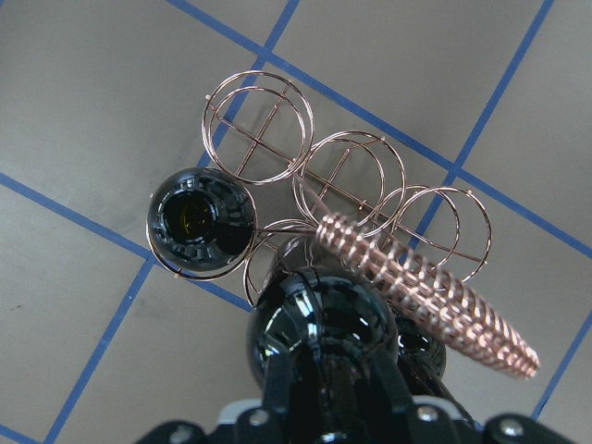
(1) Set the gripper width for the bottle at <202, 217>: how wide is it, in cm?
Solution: 7.2 cm
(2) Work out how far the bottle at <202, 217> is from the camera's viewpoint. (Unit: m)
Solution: 0.272 m
